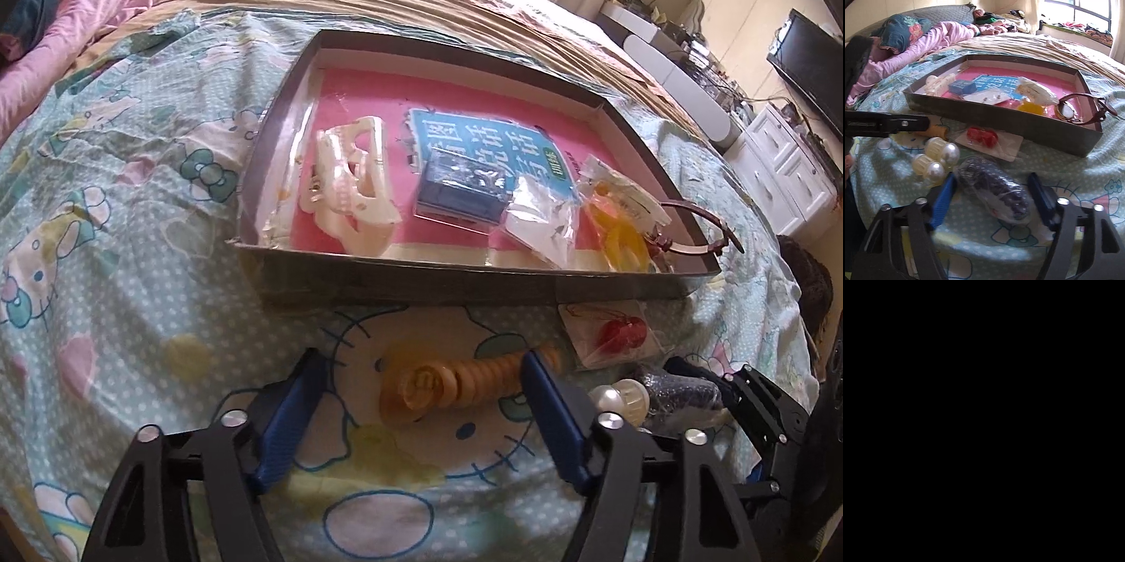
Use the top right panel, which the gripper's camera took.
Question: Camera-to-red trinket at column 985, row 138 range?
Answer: Looks like 131 millimeters.

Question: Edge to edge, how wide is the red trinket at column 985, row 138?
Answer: I'd put it at 15 millimeters.

